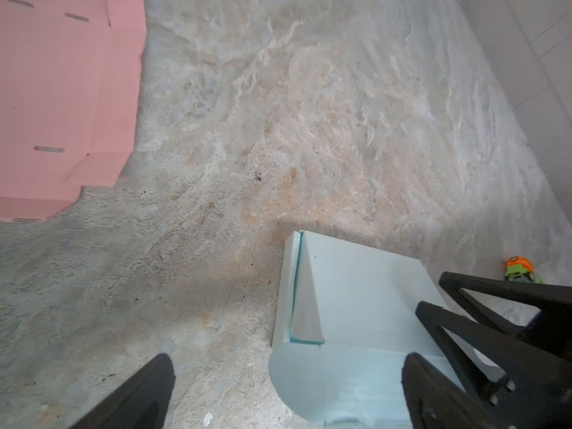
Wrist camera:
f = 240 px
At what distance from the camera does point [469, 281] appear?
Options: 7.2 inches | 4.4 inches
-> 7.2 inches
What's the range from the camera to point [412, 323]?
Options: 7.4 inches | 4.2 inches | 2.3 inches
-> 7.4 inches
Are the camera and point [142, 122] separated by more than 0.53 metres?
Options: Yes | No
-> No
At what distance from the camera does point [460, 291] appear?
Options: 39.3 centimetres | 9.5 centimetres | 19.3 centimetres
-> 19.3 centimetres
